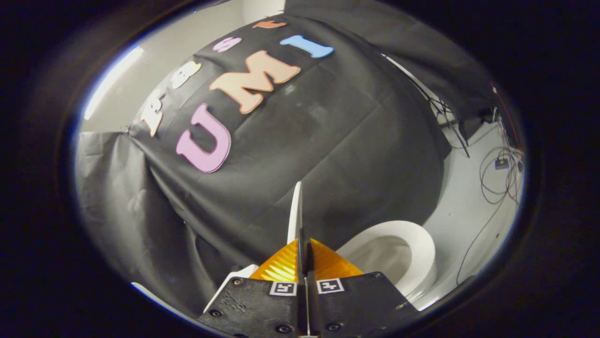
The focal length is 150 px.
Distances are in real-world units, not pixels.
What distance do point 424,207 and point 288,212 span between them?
61.5 centimetres

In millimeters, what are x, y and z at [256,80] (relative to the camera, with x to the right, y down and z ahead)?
(-208, -456, 508)

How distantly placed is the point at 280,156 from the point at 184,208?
1.872ft

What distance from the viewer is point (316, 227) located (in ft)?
1.764

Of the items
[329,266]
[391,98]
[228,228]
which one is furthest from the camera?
[228,228]

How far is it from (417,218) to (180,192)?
1178mm

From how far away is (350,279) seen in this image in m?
0.062

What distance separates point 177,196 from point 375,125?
0.987 meters

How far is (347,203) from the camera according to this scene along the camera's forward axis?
52.3 centimetres

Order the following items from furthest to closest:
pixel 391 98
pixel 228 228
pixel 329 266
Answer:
pixel 228 228, pixel 391 98, pixel 329 266

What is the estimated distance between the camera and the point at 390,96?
479mm

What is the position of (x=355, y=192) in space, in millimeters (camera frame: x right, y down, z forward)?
(184, 84, 519)

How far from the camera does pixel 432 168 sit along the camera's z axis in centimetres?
50.2

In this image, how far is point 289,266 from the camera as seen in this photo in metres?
0.087

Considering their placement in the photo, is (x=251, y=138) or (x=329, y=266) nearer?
(x=329, y=266)

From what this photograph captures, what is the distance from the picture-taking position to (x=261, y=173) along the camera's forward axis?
1.777 ft

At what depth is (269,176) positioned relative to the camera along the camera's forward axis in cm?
53.9

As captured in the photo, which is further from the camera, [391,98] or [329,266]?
[391,98]

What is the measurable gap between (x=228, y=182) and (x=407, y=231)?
0.635 m

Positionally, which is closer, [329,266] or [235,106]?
[329,266]

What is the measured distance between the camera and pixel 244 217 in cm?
56.0

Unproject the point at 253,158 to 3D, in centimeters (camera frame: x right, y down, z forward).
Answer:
(-18.9, -6.0, 54.1)

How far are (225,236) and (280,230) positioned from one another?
0.879ft
